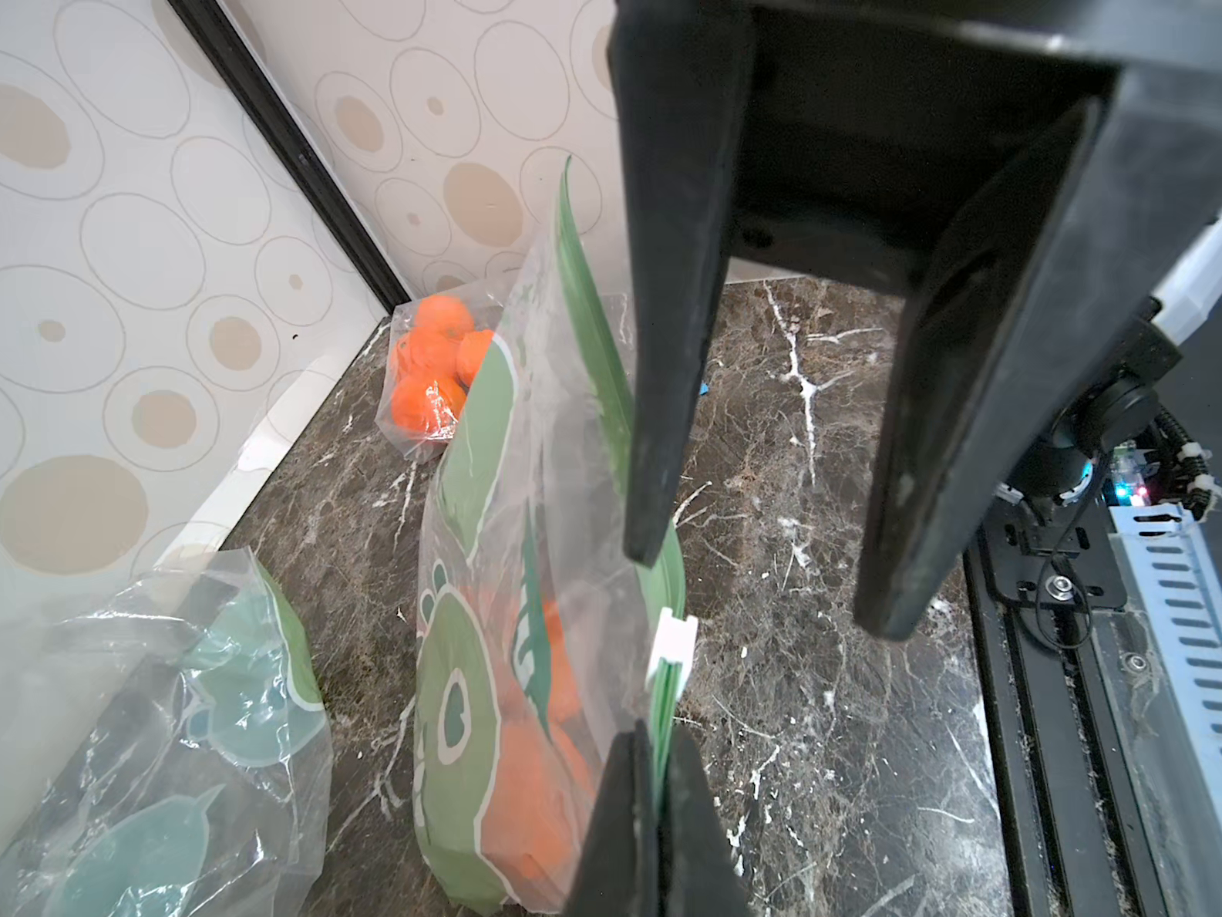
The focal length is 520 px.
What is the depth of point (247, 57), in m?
0.574
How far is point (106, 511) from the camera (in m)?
0.507
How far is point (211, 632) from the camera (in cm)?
34.8
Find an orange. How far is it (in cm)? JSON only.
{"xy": [444, 313], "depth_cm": 60.6}
